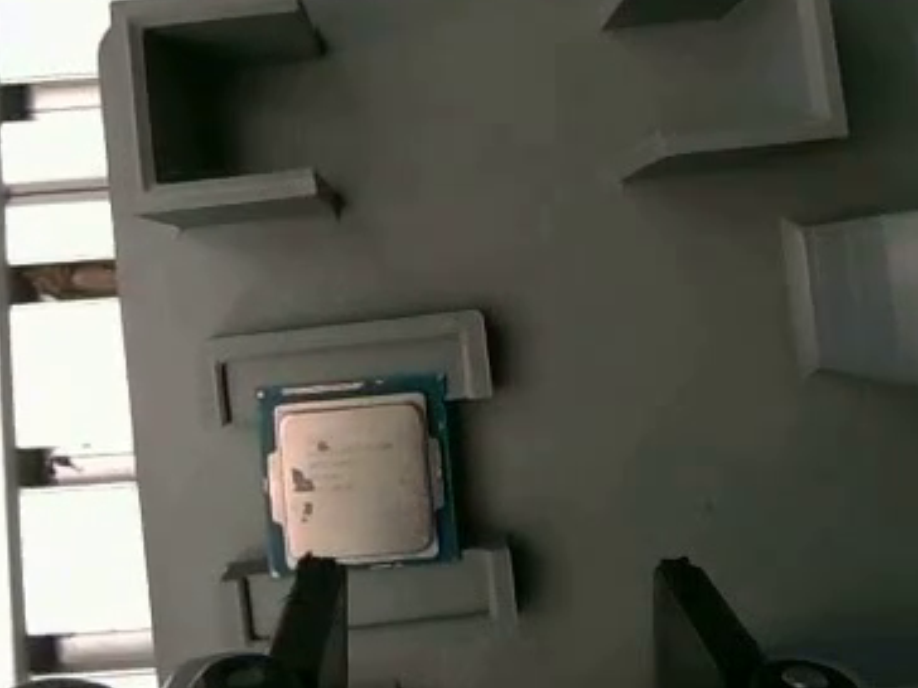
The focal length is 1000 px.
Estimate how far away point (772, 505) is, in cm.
20.9
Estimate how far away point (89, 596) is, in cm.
21.3
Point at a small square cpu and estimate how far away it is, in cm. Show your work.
Location: (359, 449)
Edges: (267, 480), (450, 466)
Span in pixels = √((450 − 267)² + (480 − 466)²) = 184 px
Actual span ≈ 3.6 cm
Depth = focal length × actual span ÷ span in pixels = 1000 × 3.6 ÷ 184 = 19.6 cm
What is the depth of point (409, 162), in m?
0.211
